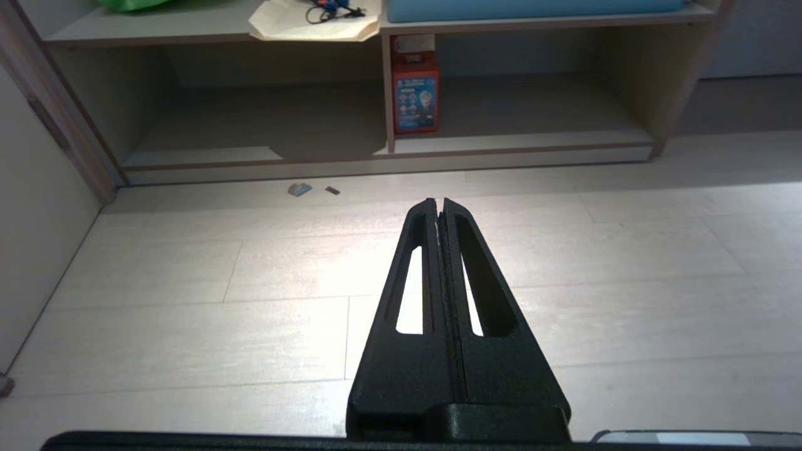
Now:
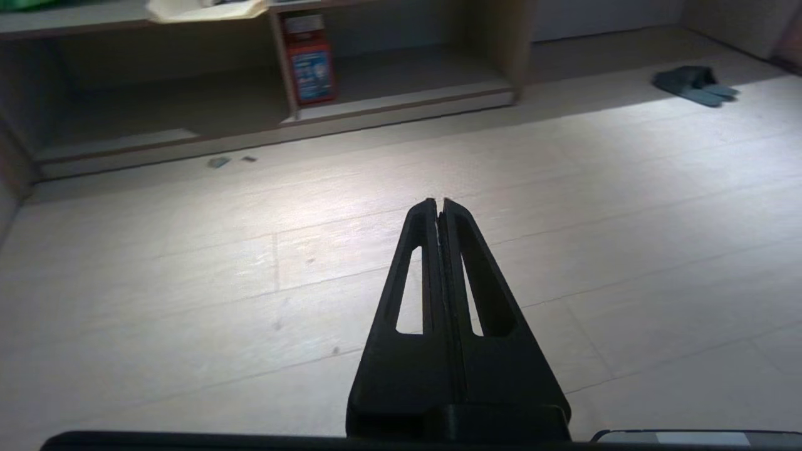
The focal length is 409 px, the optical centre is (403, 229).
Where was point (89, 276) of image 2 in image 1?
[147, 312]
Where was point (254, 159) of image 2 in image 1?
[338, 191]
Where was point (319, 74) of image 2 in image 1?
[423, 102]
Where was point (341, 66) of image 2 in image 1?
[450, 94]
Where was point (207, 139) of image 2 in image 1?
[291, 163]
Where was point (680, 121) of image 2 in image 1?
out of view
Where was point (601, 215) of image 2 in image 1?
[773, 346]
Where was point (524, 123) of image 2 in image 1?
[662, 189]
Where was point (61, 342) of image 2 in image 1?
[104, 393]
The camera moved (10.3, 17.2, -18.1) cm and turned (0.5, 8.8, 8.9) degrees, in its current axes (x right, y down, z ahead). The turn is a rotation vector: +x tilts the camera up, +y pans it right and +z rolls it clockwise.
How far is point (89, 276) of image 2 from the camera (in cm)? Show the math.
In image 1: (147, 312)
Lens distortion: small
Without the rotation = (147, 312) rotated by (-0.5, -8.8, -8.9) degrees = (68, 374)
Shift in y = 374 - 276 = 98 px
Pixels from centre = 374 - 229 = 145 px
Depth = (focal length * move down - pixels from centre * move ahead) / shift = (409 * 17.2 - 145 * (-18.1)) / 98 = (7034.8 - (-2624.5)) / 98 = 9659.3 / 98 = 98.6 cm
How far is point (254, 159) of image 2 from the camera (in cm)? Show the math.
In image 1: (338, 191)
Lens distortion: small
Without the rotation = (338, 191) rotated by (-0.5, -8.8, -8.9) degrees = (267, 209)
Shift in y = 209 - 159 = 50 px
Pixels from centre = 209 - 229 = -20 px
Depth = (focal length * move down - pixels from centre * move ahead) / shift = (409 * 17.2 - (-20) * (-18.1)) / 50 = (7034.8 - 362) / 50 = 6672.8 / 50 = 133.5 cm
